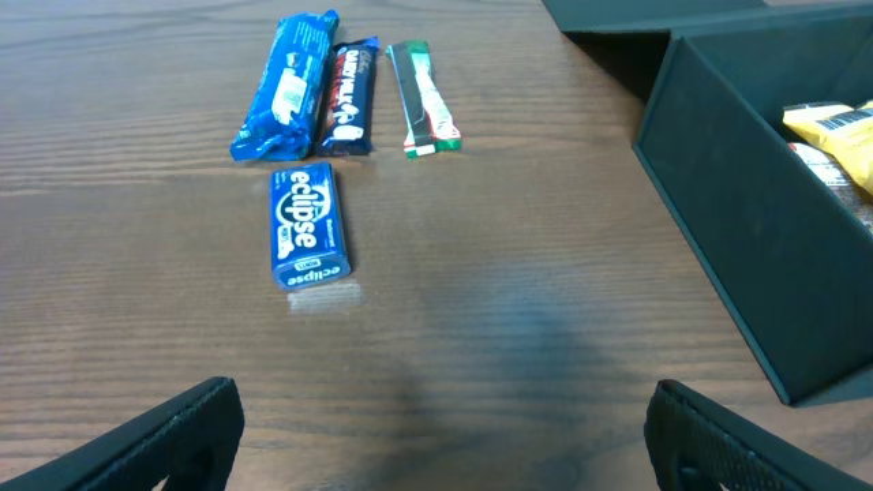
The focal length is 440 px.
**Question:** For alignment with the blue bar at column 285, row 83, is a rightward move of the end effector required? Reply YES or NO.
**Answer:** NO

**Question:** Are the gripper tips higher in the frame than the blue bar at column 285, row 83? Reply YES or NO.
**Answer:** NO

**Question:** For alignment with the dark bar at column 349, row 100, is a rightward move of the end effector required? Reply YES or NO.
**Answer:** NO

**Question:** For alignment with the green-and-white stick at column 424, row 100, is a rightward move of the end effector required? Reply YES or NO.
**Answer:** NO

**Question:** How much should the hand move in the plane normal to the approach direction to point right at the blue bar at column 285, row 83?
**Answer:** 10 centimetres left, 4 centimetres up

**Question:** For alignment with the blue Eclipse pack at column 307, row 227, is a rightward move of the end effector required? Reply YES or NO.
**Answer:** NO

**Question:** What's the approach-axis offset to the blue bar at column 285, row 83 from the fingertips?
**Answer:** around 24 centimetres

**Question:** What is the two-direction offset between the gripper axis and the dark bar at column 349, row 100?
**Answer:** 7 centimetres left, 3 centimetres up

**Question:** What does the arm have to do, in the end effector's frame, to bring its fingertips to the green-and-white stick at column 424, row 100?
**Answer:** 1 centimetre to the left, 3 centimetres up, 26 centimetres forward

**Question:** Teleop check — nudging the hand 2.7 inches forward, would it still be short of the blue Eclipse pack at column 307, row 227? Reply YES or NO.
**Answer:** YES

